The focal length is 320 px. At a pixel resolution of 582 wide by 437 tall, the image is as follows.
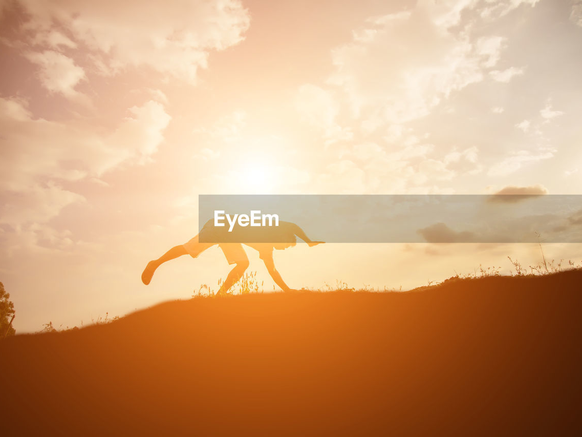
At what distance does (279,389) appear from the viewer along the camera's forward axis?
19.0 ft

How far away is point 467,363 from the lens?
20.2 feet

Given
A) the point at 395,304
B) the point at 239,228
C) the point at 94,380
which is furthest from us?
the point at 239,228

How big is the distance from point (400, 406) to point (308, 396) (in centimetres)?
155

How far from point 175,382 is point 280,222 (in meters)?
5.08

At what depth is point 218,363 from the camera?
651cm

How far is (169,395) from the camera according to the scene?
19.3 feet

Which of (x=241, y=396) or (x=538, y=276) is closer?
(x=241, y=396)

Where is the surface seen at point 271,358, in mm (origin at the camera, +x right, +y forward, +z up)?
(-403, 6494, -2857)

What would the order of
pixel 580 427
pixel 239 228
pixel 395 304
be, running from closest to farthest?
pixel 580 427 < pixel 395 304 < pixel 239 228

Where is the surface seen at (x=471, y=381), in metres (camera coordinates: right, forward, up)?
(3.27, 5.75, -2.98)

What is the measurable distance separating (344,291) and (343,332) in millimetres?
1888

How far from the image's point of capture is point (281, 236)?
9584 millimetres

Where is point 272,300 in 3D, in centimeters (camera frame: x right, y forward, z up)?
(-48, 845, -218)

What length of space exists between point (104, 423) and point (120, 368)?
130cm

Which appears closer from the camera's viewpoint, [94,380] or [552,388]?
[552,388]

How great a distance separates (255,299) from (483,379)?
17.3ft

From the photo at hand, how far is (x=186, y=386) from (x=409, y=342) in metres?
4.58

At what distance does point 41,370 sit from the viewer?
23.8 feet

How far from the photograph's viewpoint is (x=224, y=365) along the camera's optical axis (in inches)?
254

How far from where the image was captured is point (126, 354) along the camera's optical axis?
7.14 meters

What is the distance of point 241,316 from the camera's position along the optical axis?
7.78 m
